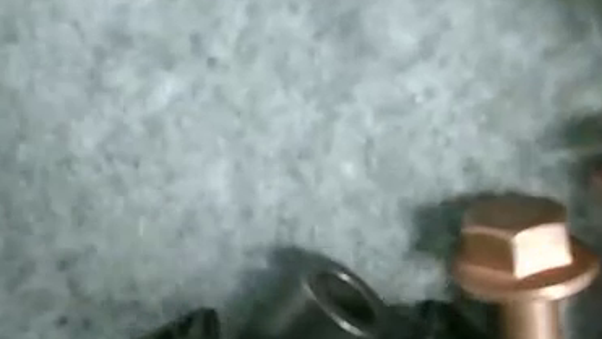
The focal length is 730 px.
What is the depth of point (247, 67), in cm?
11.3
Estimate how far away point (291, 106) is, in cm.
11.4
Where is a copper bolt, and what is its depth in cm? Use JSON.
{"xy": [521, 261], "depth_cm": 10.2}
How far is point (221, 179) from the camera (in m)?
0.119
